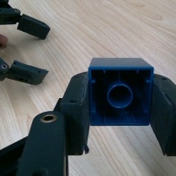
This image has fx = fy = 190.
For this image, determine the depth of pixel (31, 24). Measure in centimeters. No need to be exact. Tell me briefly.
Pixel (31, 24) has a depth from the camera of 26 cm.
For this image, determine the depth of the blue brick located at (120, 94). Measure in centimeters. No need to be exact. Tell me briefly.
The blue brick located at (120, 94) has a depth from the camera of 11 cm.
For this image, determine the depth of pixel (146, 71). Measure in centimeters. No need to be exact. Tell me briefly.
Pixel (146, 71) has a depth from the camera of 10 cm.
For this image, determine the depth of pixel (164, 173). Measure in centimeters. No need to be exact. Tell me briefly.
Pixel (164, 173) has a depth from the camera of 16 cm.
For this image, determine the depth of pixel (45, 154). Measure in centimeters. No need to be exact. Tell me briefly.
Pixel (45, 154) has a depth from the camera of 6 cm.
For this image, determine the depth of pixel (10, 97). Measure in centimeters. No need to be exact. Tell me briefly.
Pixel (10, 97) has a depth from the camera of 23 cm.
